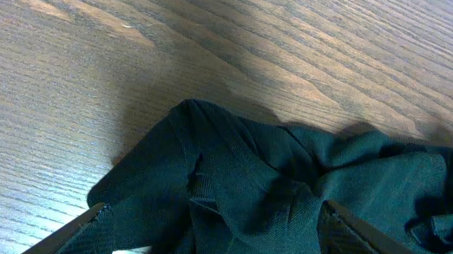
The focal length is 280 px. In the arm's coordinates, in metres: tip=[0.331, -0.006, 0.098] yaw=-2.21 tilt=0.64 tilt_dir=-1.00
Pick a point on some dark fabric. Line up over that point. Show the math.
Dark fabric: at (217, 190)
Spot straight below the gripper: (172, 185)
Gap right in the picture ≈ 0.030 m
Gap up in the picture ≈ -0.004 m
Picture right, in the arm's axes = (cos(yaw), sin(yaw)) = (cos(-2.21), sin(-2.21)) = (-0.597, -0.803)
Picture up, in the arm's axes = (-sin(yaw), cos(yaw)) = (0.803, -0.597)
Move = gap right · picture right + gap up · picture up = 0.030 · (-0.597, -0.803) + (-0.004) · (0.803, -0.597) = (-0.021, -0.022) m
Target = tip + move = (0.331, -0.006) + (-0.021, -0.022) = (0.310, -0.028) m
Length of the move = √((-0.021)² + (-0.022)²) = 0.030 m
Lined up already (within 0.02 m)? 0.030 ≥ 0.02, so no
